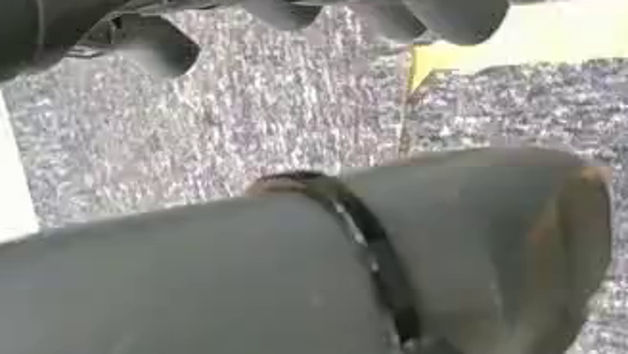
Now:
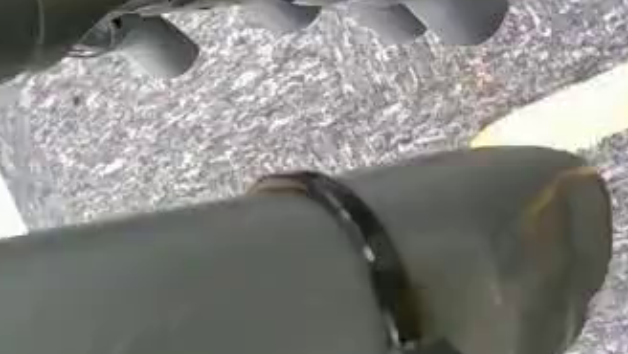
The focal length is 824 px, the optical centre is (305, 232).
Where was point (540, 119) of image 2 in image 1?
[535, 23]
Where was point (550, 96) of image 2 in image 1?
[551, 2]
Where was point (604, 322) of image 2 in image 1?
hidden
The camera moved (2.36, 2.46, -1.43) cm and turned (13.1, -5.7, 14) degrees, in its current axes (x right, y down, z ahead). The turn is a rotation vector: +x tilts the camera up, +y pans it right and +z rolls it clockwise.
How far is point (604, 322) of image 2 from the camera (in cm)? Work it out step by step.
In image 1: hidden, so can't triangulate
Depth: about 63.7 cm
